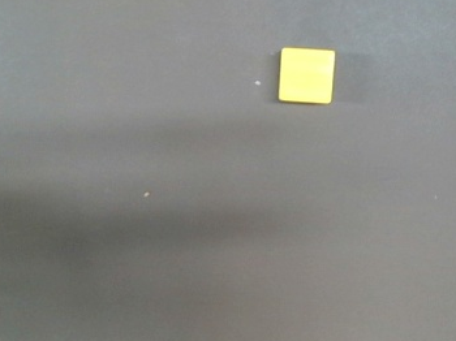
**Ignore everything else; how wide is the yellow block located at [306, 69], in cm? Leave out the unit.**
4.9

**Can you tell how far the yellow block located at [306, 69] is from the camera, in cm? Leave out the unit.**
47.3

